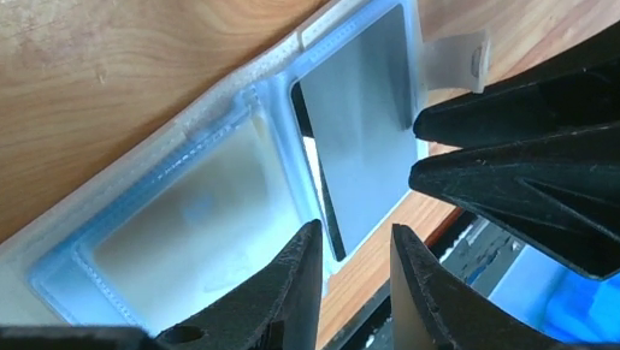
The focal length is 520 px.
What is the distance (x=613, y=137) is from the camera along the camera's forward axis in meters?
0.142

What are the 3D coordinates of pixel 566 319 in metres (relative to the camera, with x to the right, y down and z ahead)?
(0.358, 0.202, 0.693)

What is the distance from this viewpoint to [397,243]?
0.403 feet

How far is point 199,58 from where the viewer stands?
0.428ft

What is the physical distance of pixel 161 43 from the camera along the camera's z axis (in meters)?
0.122

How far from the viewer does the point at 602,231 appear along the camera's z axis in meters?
0.164

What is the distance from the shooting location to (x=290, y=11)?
0.481 ft

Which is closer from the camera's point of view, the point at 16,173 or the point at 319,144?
the point at 16,173

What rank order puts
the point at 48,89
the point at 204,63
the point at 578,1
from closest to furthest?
the point at 48,89 → the point at 204,63 → the point at 578,1

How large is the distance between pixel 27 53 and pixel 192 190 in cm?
4.8

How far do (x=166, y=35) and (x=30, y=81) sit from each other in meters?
0.030

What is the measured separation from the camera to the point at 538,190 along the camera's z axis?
0.166 m

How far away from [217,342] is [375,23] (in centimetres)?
11.9

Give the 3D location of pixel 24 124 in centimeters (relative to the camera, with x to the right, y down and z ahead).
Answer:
(-5.5, -1.0, 10.7)

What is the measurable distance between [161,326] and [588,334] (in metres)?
0.718

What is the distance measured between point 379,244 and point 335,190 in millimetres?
70

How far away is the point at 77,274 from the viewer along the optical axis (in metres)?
0.120

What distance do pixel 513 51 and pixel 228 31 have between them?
0.197m

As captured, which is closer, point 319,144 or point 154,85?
point 154,85

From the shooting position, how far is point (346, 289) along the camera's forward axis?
0.236m

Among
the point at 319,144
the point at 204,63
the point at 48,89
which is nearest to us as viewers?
the point at 48,89

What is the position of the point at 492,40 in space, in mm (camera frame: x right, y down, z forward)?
(91, -67, 251)
